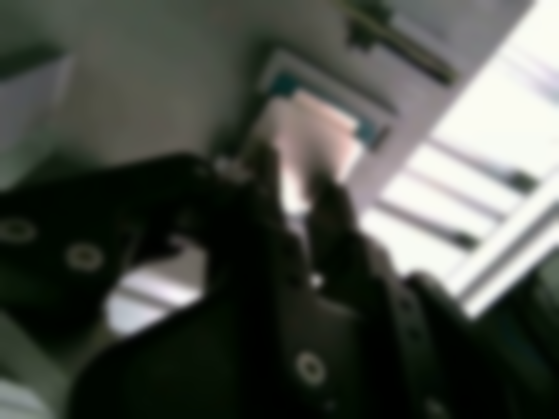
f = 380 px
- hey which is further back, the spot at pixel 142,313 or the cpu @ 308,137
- The spot at pixel 142,313
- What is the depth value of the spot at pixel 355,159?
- Around 15.3 cm
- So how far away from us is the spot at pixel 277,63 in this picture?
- Around 13.7 cm
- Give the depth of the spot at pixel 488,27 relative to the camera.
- Around 14.2 cm
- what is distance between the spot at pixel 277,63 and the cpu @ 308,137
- Around 3.0 cm
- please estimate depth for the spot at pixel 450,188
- Around 18.6 cm
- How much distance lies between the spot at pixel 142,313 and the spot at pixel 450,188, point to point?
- Around 18.8 cm
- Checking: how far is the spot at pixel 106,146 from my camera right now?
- Around 16.6 cm
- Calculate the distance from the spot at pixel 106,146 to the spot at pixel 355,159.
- Around 10.7 cm
